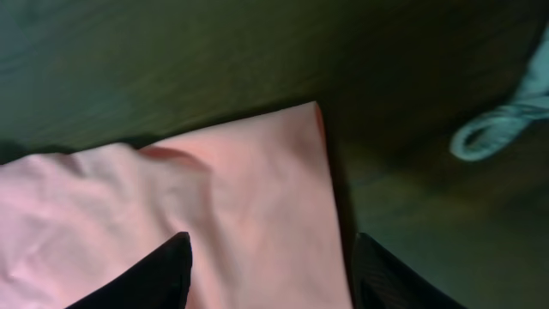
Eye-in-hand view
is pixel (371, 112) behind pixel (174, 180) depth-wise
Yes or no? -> no
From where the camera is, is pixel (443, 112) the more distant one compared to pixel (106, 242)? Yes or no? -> no
